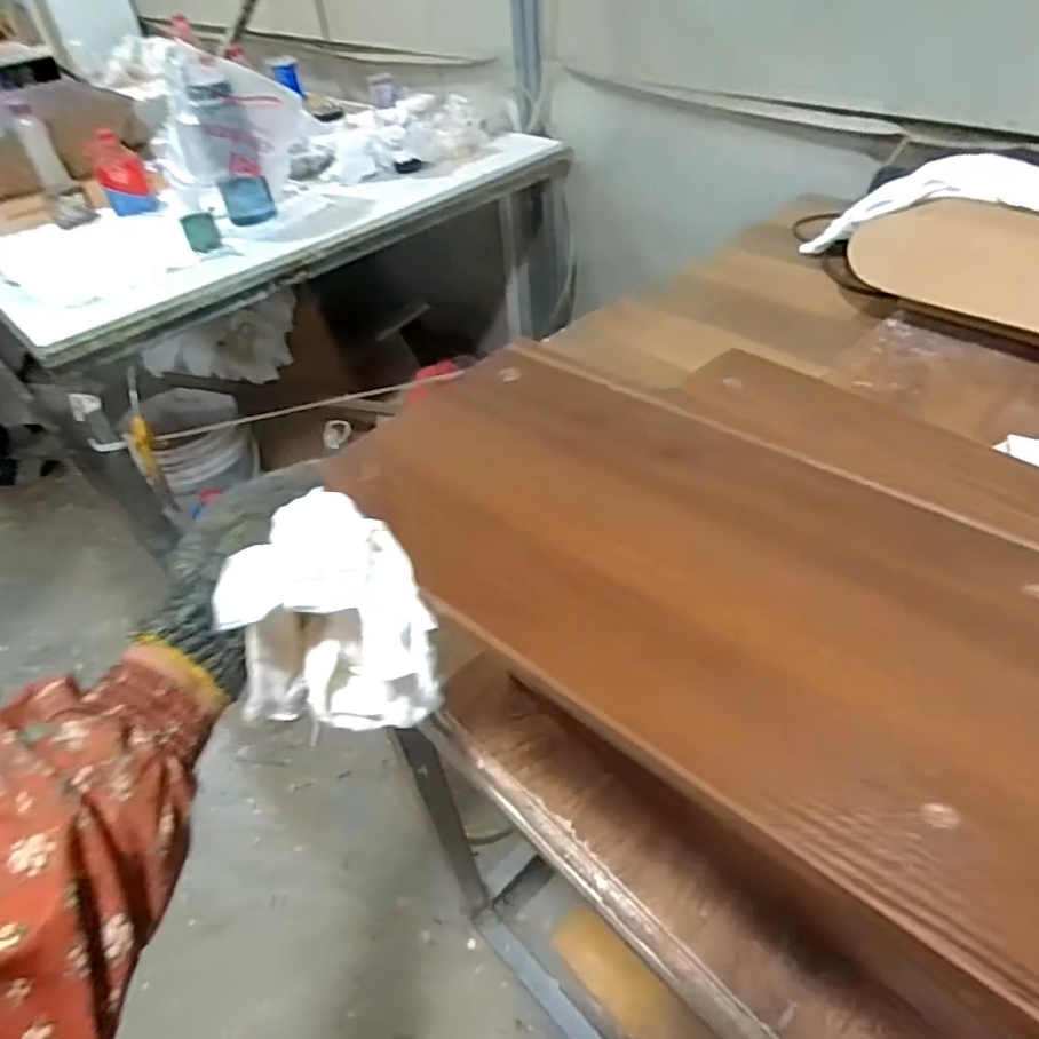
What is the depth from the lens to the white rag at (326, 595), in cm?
34.0
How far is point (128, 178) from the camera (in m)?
1.391
